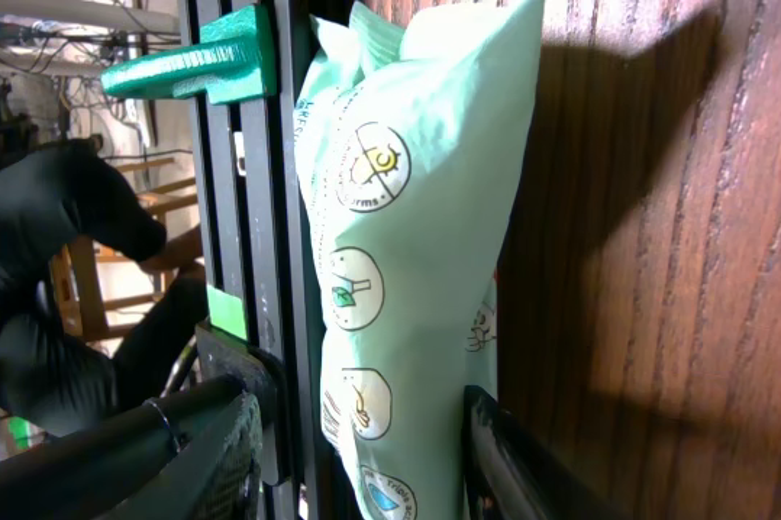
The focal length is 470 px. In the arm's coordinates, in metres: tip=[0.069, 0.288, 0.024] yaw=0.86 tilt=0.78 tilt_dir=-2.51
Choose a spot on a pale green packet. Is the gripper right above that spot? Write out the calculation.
Pale green packet: pixel (415, 110)
Going straight down, the gripper lands at: (458, 363)
Offset right in the picture: about 0.012 m (measured parallel to the ground, though from here the point appears left of the landing spot)
Offset up in the picture: about 0.062 m
Picture right, in the arm's axes = (cos(yaw), sin(yaw)) = (cos(0.86), sin(0.86)) = (0.652, 0.758)
Picture up, in the arm's axes = (-sin(yaw), cos(yaw)) = (-0.758, 0.652)
Move = offset right * picture right + offset up * picture up = 0.012 * (0.652, 0.758) + 0.062 * (-0.758, 0.652) = (-0.039, 0.050) m
New position = tip + move = (0.069, 0.288) + (-0.039, 0.050) = (0.030, 0.338) m
Distance to move = sqrt((-0.039)^2 + 0.050^2) = 0.063 m
Lined up (within 0.02 m)? 0.063 >= 0.02, so no
